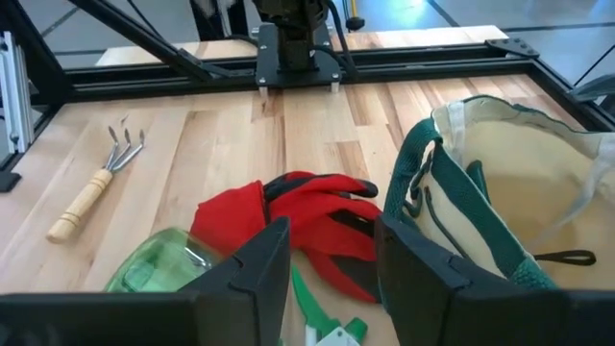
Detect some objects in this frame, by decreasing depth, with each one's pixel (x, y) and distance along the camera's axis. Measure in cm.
1. red and black glove: [334, 231]; 25.0 cm
2. green and beige bag: [497, 184]; 22.8 cm
3. green plastic bottle: [171, 259]; 20.9 cm

